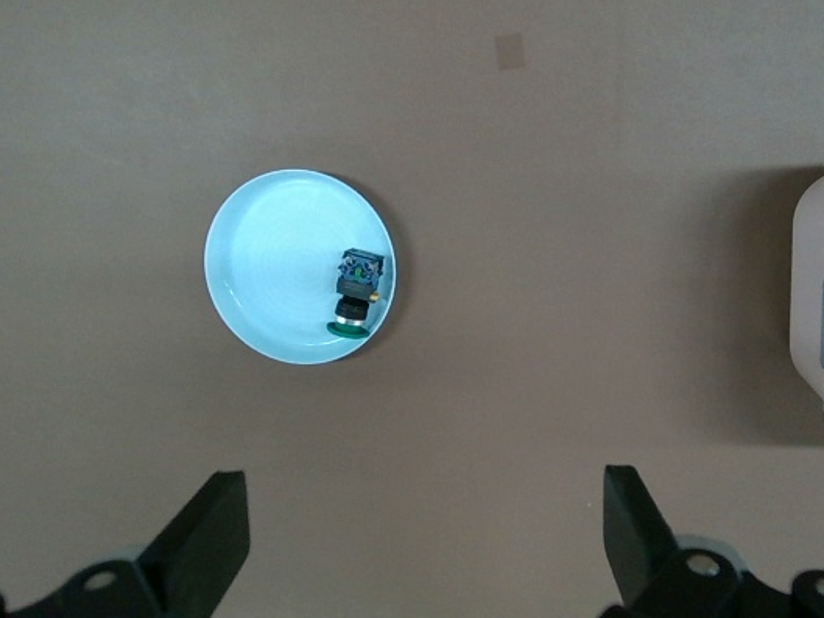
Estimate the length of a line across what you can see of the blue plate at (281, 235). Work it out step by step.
Physical size ~ 18.4 cm
Edges: (299, 170), (299, 363)
Apparent size = 363 - 170 = 193 px
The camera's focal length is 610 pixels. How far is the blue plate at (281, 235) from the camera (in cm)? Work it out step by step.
Depth = focal length * physical size / apparent size = 610 * 18.4 / 193 = 58.2 cm
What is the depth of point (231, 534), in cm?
13.9
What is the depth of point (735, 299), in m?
0.538
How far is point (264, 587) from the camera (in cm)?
63.8
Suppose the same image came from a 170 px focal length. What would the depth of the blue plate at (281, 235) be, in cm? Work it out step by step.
Depth = focal length * physical size / apparent size = 170 * 18.4 / 193 = 16.2 cm
